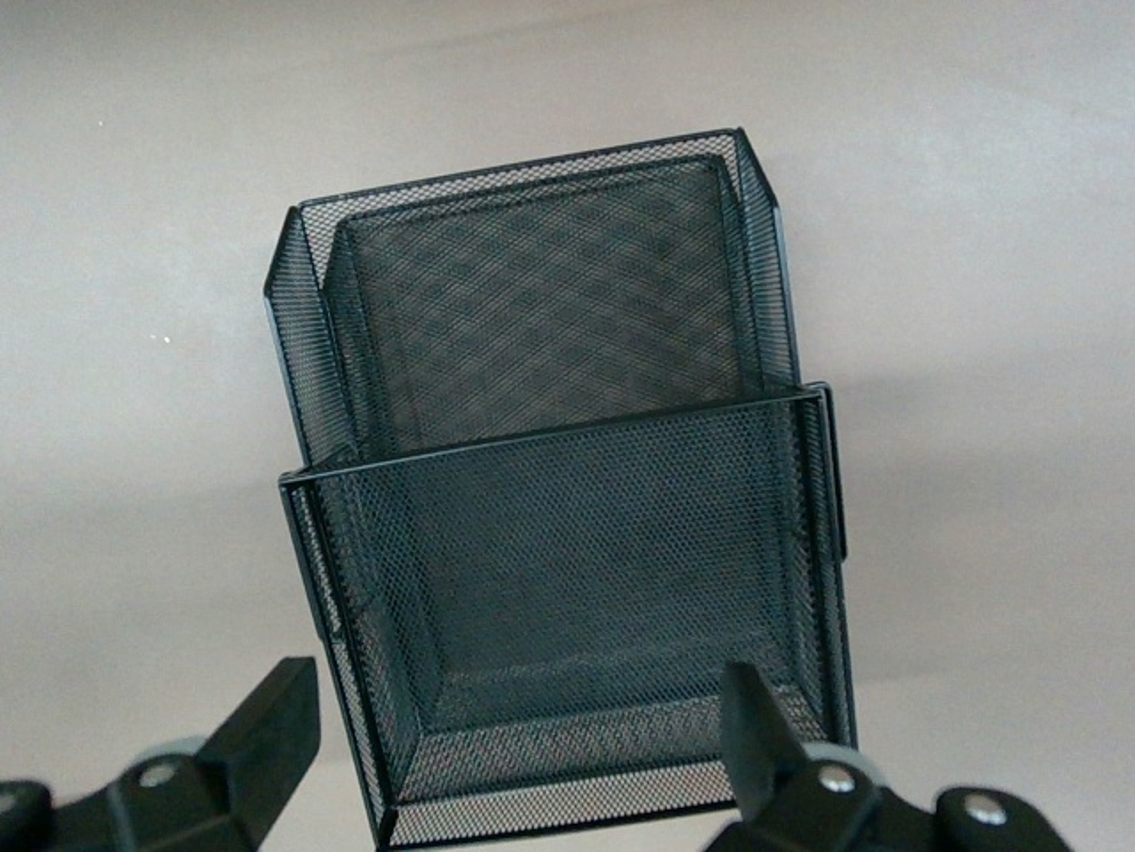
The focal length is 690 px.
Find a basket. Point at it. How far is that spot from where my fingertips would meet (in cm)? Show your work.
Where the fingertips would meet: pixel (526, 679), depth: about 16.4 cm
Basket: pixel (568, 533), depth: about 46.2 cm
Forward = object depth - fingertip depth = 46.2 - 16.4 = 29.8 cm
Right of the fingertips: about 0.8 cm
Down from the fingertips: about 1.0 cm
Distance = sqrt(forward^2 + right^2 + down^2) = sqrt(29.8^2 + 0.8^2 + 1.0^2) = 29.8 cm
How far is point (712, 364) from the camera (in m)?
0.449
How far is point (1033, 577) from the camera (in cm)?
47.2
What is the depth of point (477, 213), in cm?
43.4
